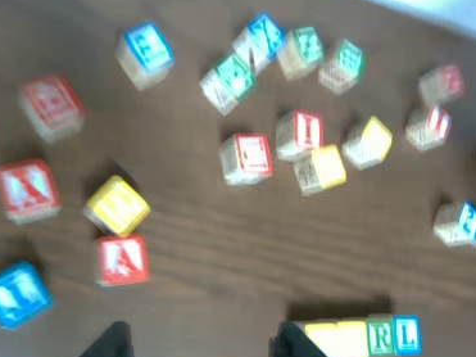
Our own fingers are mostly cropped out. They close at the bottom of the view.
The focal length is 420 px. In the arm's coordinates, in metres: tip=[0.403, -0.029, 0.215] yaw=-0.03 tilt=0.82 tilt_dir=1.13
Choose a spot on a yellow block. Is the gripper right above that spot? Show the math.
Yellow block: pixel (117, 204)
Going straight down, the gripper lands at: (74, 323)
Error right in the image ≈ 0.018 m
Error up in the image ≈ 0.080 m
Image right, in the arm's axes = (cos(yaw), sin(yaw)) = (cos(-0.03), sin(-0.03)) = (1.000, -0.030)
Image up, in the arm's axes = (-sin(yaw), cos(yaw)) = (0.030, 1.000)
Move = error right × image right + error up × image up = 0.018 × (1.000, -0.030) + 0.080 × (0.030, 1.000) = (0.020, 0.079) m
Goal = tip + move = (0.403, -0.029) + (0.020, 0.079) = (0.423, 0.050) m
Length of the move = √(0.020² + 0.079²) = 0.081 m
Lined up (within 0.02 m)? 0.081 ≥ 0.02, so no
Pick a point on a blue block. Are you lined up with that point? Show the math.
Blue block: pixel (14, 292)
Going straight down, the gripper lands at: (74, 323)
Error right in the image ≈ -0.041 m
Error up in the image ≈ 0.019 m
Image right, in the arm's axes = (cos(yaw), sin(yaw)) = (cos(-0.03), sin(-0.03)) = (1.000, -0.030)
Image up, in the arm's axes = (-sin(yaw), cos(yaw)) = (0.030, 1.000)
Move = error right × image right + error up × image up = -0.041 × (1.000, -0.030) + 0.019 × (0.030, 1.000) = (-0.040, 0.020) m
Goal = tip + move = (0.403, -0.029) + (-0.040, 0.020) = (0.363, -0.009) m
Length of the move = √((-0.040)² + 0.020²) = 0.045 m
Lined up (within 0.02 m)? 0.045 ≥ 0.02, so no
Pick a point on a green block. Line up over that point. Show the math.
Green block: pixel (380, 325)
Going straight down, the gripper lands at: (74, 323)
Error right in the image ≈ 0.243 m
Error up in the image ≈ -0.002 m
Image right, in the arm's axes = (cos(yaw), sin(yaw)) = (cos(-0.03), sin(-0.03)) = (1.000, -0.030)
Image up, in the arm's axes = (-sin(yaw), cos(yaw)) = (0.030, 1.000)
Move = error right × image right + error up × image up = 0.243 × (1.000, -0.030) + (-0.002) × (0.030, 1.000) = (0.243, -0.009) m
Goal = tip + move = (0.403, -0.029) + (0.243, -0.009) = (0.646, -0.038) m
Length of the move = √(0.243² + (-0.009)²) = 0.243 m
Lined up before the move (within 0.02 m)? 0.243 ≥ 0.02, so no
